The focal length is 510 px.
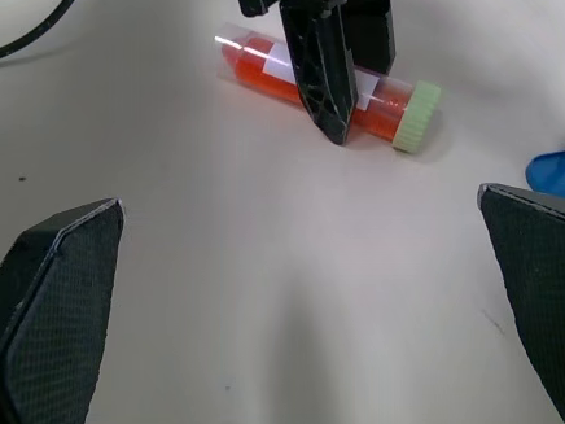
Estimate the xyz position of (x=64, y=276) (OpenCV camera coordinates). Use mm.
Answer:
(-30, 9, 70)

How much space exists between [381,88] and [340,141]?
32 mm

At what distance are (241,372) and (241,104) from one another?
0.133m

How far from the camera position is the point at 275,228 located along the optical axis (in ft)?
0.707

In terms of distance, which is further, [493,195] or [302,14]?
[302,14]

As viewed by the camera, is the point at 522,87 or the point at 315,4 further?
the point at 522,87

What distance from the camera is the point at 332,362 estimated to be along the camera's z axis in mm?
186

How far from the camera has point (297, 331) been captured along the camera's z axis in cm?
19.0

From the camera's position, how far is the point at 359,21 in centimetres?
24.4

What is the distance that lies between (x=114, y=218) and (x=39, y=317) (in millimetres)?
36

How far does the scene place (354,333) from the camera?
0.194m

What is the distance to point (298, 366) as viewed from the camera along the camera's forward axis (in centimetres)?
18.3

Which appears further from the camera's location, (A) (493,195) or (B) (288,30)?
(B) (288,30)

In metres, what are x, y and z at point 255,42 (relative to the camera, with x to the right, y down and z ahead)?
(-0.013, -0.087, 0.256)

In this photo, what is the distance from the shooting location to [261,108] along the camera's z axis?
25.5 cm

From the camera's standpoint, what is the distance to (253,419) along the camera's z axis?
169mm

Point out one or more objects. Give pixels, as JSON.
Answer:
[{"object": "black cable", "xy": [42, 30]}]

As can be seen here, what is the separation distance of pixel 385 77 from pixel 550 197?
174mm
